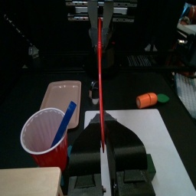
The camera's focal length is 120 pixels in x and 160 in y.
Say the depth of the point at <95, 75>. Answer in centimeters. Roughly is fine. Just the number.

59

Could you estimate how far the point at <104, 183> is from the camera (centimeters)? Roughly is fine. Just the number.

29

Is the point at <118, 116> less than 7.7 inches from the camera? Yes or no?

No.

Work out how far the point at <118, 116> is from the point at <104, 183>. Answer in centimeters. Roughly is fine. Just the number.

18

